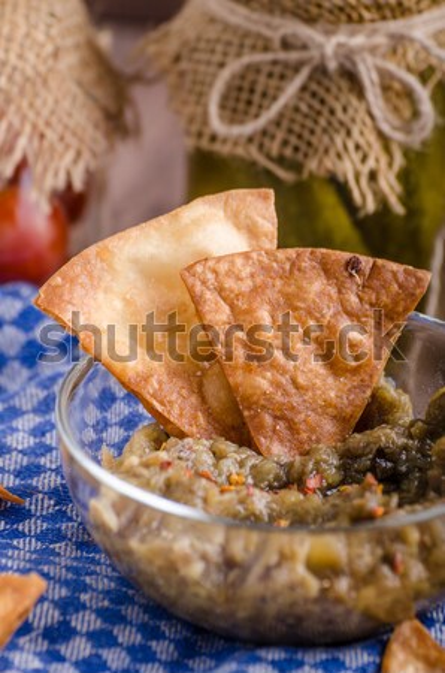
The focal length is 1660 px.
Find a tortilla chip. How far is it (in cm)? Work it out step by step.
Position in the image: (162, 289)
Edges: (150, 412), (179, 208)
Apparent size = √((179 − 150)² + (412 − 208)²) = 206 px
Physical size ≈ 6.0 cm
Depth = focal length × physical size ÷ apparent size = 1660 × 6.0 ÷ 206 = 48.3 cm
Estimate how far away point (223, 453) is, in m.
0.459
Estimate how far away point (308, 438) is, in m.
0.479
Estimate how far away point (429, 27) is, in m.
0.636
